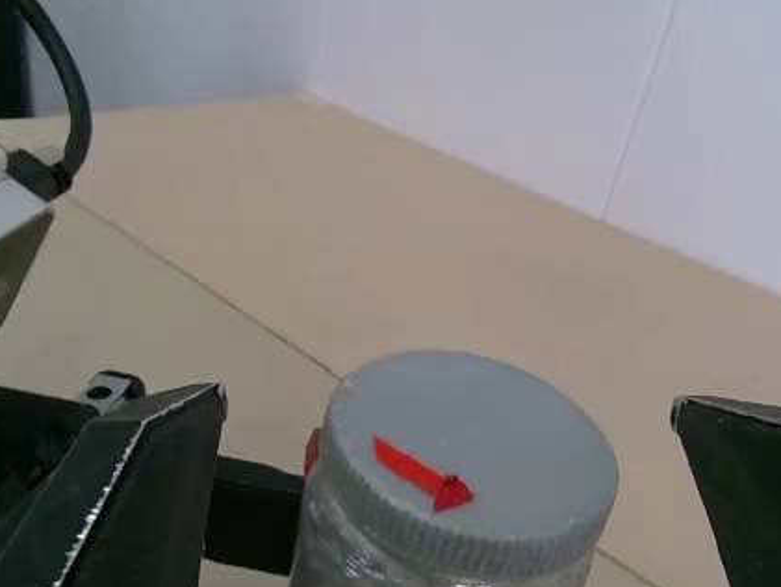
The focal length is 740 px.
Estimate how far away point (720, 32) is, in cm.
60.2
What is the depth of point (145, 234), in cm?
50.5
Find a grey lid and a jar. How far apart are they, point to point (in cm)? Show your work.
Grey lid: pixel (544, 472), depth ~ 12.4 cm
Jar: pixel (462, 491), depth ~ 11.7 cm
Gap across the image ~ 1.5 cm
Depth gap = 12.4 - 11.7 = 0.7 cm
Total distance = sqrt(gap across the image**2 + depth gap**2) = sqrt(1.5**2 + 0.7**2) = 1.7 cm
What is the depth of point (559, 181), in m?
0.724
